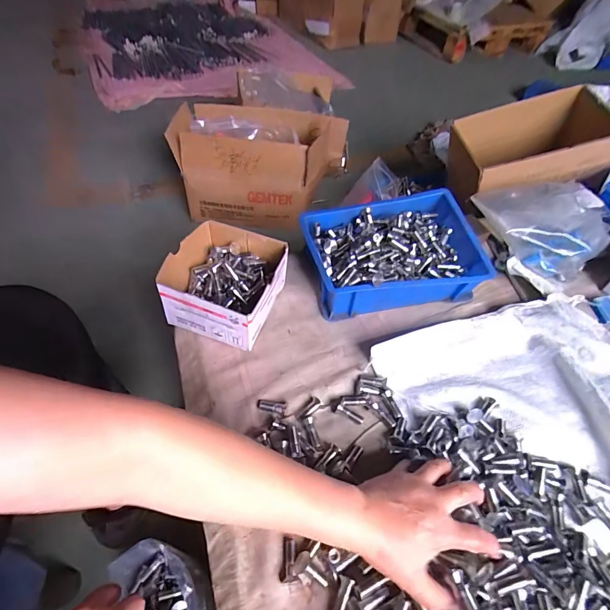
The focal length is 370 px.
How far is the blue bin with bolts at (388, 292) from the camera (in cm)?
58.6
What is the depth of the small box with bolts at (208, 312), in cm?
53.0
